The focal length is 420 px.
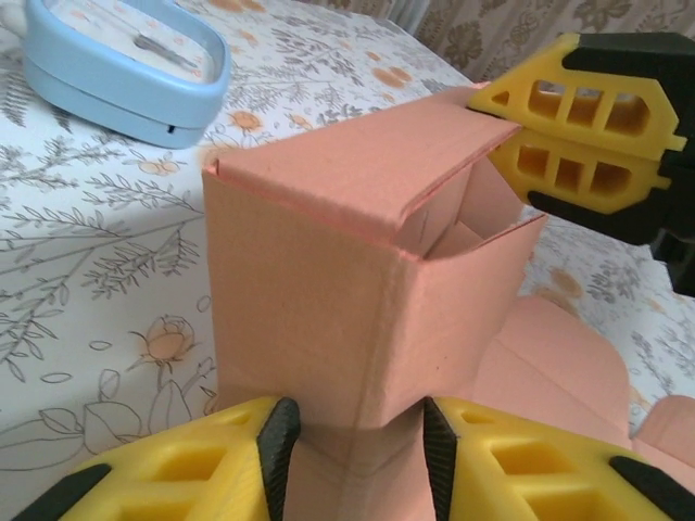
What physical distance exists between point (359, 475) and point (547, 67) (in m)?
0.122

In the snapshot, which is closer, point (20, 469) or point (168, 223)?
point (20, 469)

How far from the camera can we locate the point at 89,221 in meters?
0.173

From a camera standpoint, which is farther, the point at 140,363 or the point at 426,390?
the point at 140,363

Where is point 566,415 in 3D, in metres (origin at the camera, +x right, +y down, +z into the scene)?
(0.110, 0.079, 0.214)

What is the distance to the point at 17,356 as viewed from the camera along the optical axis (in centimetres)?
12.8

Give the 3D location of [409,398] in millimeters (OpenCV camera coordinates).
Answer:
(12, 28, 85)

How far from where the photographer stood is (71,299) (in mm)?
148

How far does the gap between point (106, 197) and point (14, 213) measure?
0.112ft

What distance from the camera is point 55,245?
15.9 cm

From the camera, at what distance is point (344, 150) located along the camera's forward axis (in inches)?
3.55

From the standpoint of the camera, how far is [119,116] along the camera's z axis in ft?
0.668

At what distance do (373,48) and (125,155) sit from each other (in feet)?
1.309

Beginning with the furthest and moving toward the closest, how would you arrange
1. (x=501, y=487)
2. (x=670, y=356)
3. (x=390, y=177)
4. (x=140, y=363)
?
1. (x=670, y=356)
2. (x=140, y=363)
3. (x=390, y=177)
4. (x=501, y=487)

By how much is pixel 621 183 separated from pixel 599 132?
0.017 metres

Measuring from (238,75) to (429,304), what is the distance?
302 mm

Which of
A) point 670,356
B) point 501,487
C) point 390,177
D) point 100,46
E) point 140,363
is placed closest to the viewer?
point 501,487

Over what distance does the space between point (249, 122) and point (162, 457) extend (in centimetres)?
24.9

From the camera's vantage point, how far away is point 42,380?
127 mm

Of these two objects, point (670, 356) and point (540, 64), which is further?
point (670, 356)

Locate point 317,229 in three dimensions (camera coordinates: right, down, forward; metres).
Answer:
(-0.005, -0.005, 0.068)

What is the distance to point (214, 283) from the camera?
3.46 inches

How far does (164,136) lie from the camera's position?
21.6 cm
